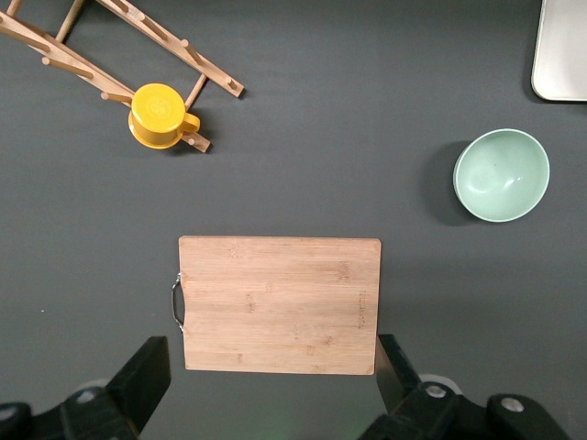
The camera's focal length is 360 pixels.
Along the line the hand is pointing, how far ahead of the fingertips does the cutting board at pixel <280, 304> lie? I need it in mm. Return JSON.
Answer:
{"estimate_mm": 424}
